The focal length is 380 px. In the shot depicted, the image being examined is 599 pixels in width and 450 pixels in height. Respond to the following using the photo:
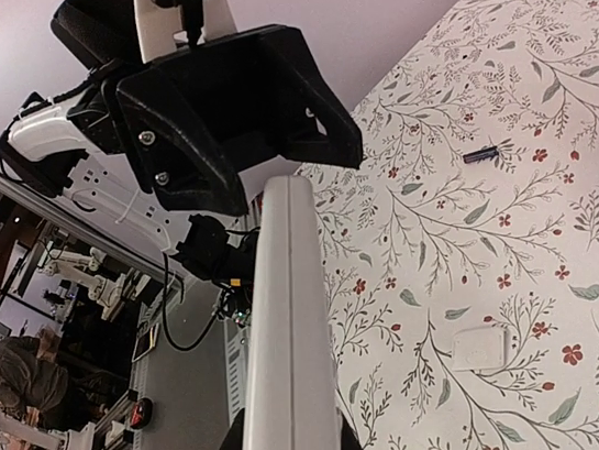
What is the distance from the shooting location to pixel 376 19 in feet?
2.073

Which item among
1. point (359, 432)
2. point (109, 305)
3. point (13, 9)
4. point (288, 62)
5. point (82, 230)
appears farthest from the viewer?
point (109, 305)

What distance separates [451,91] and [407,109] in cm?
8.1

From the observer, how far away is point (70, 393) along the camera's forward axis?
229.8 cm

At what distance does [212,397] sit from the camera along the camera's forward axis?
541 millimetres

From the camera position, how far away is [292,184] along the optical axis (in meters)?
0.112

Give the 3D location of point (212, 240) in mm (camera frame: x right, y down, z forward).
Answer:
(-133, 24, 567)

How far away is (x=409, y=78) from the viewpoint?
578 mm

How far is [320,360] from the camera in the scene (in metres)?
0.066

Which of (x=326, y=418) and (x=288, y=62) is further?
(x=288, y=62)

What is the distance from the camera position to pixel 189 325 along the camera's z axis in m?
0.744

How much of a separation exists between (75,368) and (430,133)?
3550 mm

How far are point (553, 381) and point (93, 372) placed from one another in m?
3.653

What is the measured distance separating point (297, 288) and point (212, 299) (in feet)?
2.208

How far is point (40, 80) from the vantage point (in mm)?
565

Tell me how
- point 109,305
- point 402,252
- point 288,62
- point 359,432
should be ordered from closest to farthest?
point 288,62 → point 359,432 → point 402,252 → point 109,305

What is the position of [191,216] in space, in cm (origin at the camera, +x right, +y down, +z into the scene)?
(-16.3, -1.4, 55.2)

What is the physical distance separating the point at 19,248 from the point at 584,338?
485.0cm

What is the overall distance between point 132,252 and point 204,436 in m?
0.479

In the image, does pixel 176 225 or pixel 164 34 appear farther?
pixel 176 225

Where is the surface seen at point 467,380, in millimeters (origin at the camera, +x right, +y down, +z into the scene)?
(141, 128, 274)

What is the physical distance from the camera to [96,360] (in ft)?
10.673

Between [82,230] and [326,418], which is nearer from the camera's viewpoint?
[326,418]
